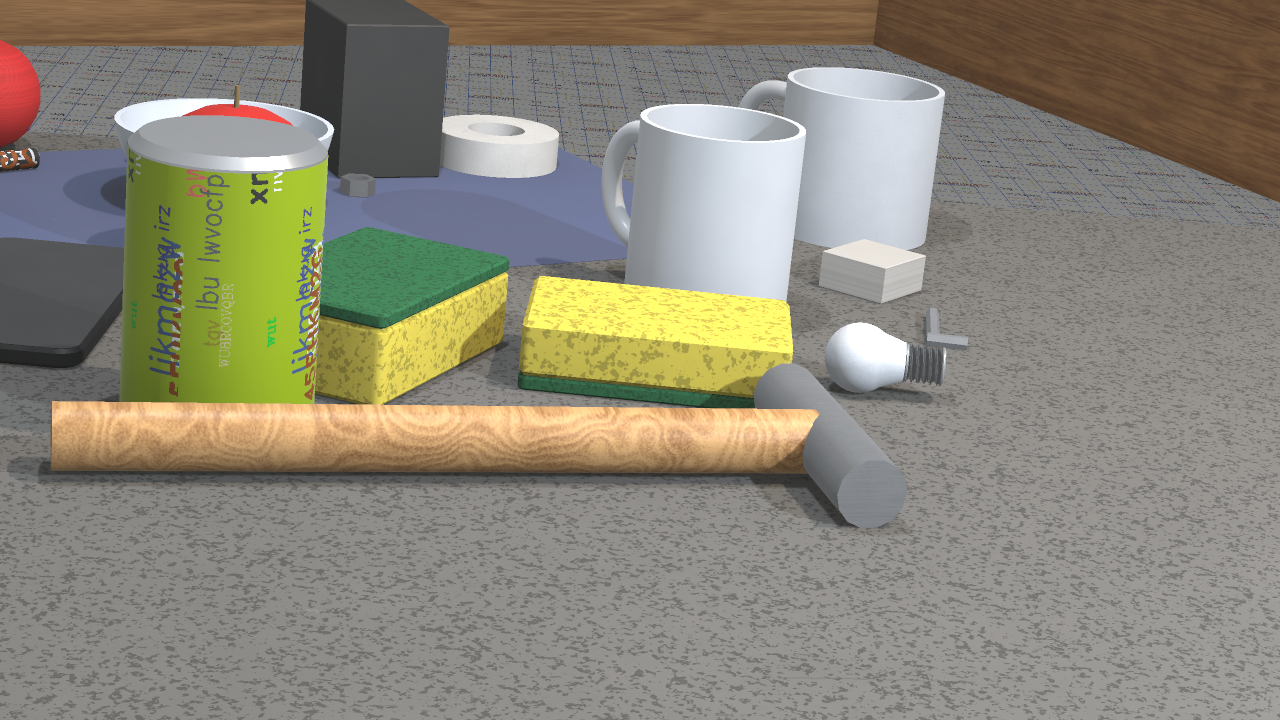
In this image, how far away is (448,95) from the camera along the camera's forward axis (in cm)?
448.4

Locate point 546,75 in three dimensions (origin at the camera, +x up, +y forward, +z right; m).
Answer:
(0.549, 4.743, -0.180)

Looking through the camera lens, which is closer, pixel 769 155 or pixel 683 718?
pixel 683 718

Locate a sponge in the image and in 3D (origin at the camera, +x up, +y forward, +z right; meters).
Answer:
[650,343], at (0.007, 1.004, 0.004)

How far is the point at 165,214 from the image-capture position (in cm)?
89.3

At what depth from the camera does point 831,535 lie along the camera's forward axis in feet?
2.920

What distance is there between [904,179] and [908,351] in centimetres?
24.8

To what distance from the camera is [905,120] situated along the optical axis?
1.260 metres

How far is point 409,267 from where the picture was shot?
1.028 m

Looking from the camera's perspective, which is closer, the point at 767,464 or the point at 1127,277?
the point at 767,464

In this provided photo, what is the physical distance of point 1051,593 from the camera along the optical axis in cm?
85.7

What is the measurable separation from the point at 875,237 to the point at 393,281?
0.351 m

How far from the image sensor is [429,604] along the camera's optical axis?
0.798m

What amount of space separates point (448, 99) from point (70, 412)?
362.0 cm

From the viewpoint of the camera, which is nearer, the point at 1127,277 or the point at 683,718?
the point at 683,718

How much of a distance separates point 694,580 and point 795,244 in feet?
1.523

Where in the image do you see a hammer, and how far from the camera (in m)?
(497, 440), 0.902 m

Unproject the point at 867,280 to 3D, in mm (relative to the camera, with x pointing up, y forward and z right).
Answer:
(38, 1187, 110)

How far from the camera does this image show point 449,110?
4.364 m
